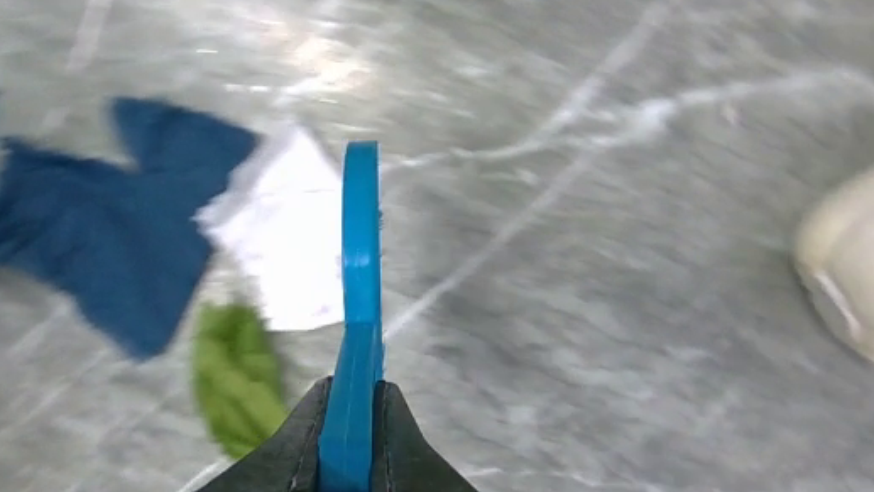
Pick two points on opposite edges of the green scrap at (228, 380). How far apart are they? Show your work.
Actual size ~ 3.9 cm
Edge pixels: (195, 386), (279, 373)
Size in pixels = sqrt((279 - 195)**2 + (386 - 373)**2) = 85 px
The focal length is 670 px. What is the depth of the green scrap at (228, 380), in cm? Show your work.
Distance from the camera = focal length * actual size / size in pixels = 670 * 3.9 / 85 = 30.7 cm
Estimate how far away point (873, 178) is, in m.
0.24
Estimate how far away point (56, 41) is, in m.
0.29
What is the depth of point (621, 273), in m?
0.29
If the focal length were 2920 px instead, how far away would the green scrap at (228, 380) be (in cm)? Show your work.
Distance from the camera = focal length * actual size / size in pixels = 2920 * 3.9 / 85 = 134.0 cm
